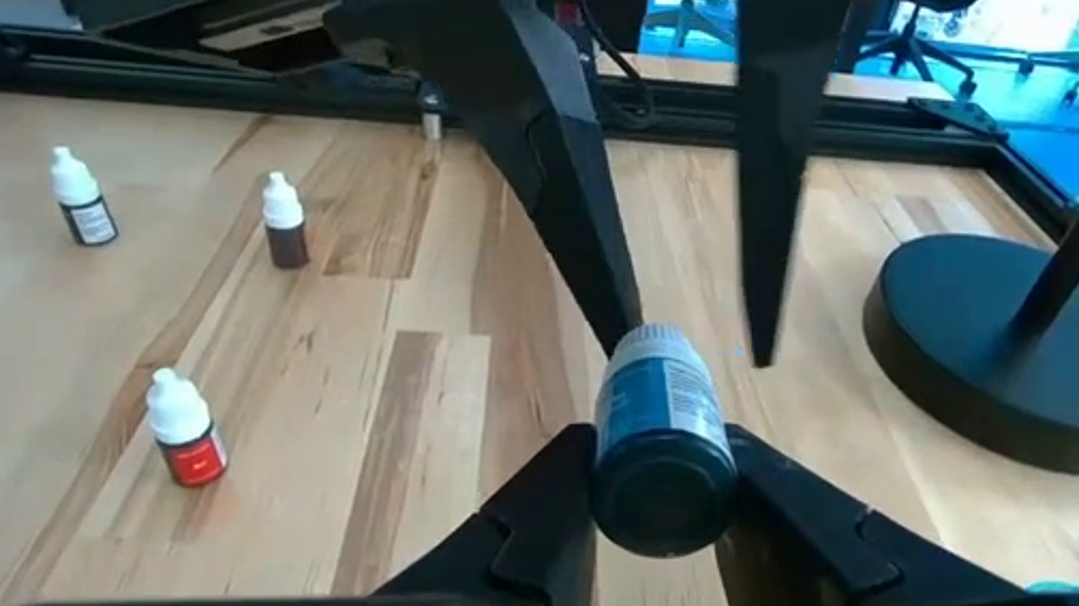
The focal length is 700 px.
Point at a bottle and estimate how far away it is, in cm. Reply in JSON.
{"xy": [82, 204], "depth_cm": 32.9}
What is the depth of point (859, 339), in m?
0.35
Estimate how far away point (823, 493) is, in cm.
7.9
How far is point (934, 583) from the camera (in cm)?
5.9
